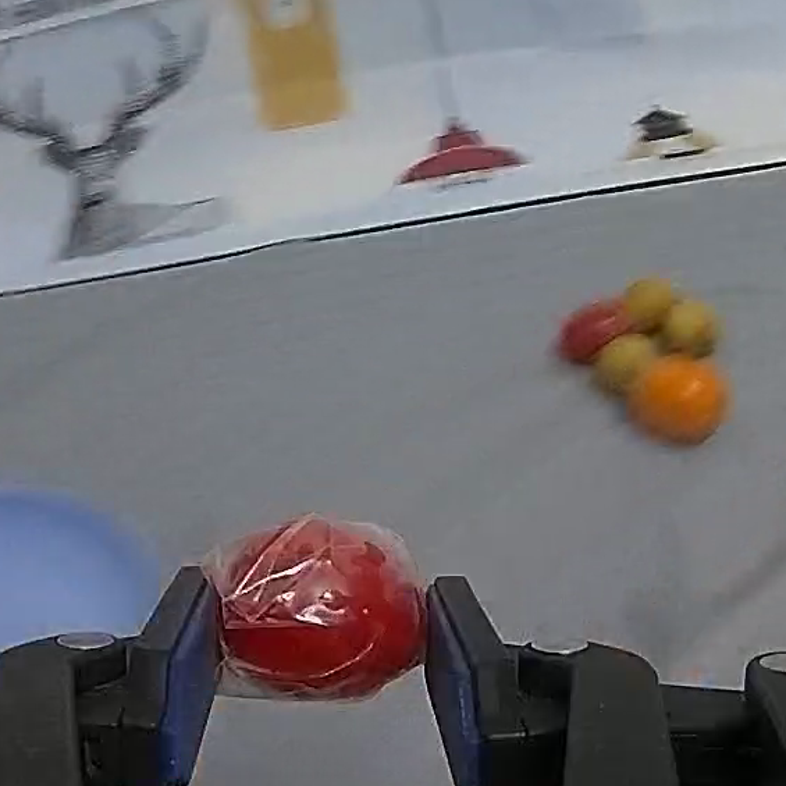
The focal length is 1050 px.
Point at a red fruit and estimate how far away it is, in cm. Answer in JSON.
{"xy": [320, 626], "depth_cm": 12.7}
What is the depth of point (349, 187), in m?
0.675
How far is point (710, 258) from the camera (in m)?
0.526
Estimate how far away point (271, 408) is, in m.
0.505
